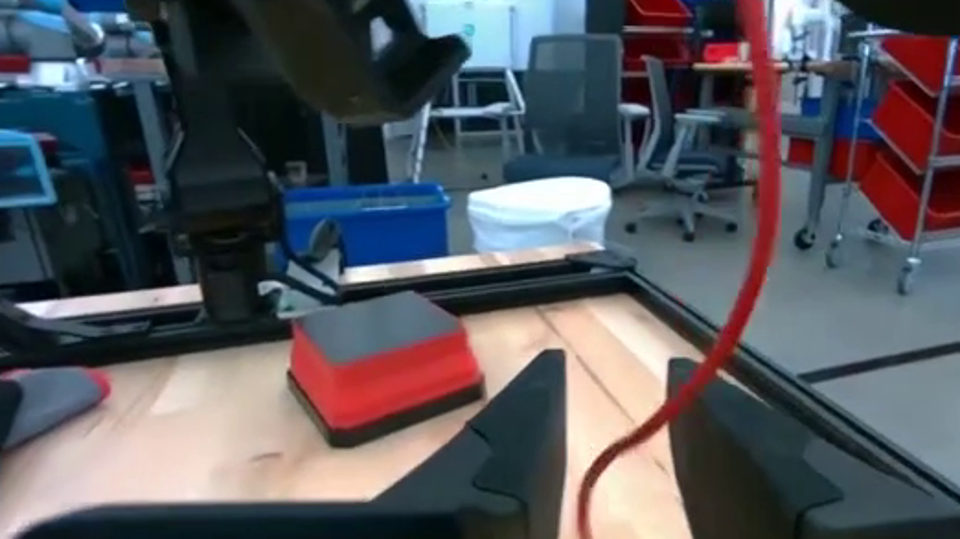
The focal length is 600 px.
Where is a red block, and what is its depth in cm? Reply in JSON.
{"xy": [381, 365], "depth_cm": 37.6}
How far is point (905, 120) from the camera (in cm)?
261.6
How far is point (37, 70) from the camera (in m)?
1.80
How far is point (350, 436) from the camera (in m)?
0.37
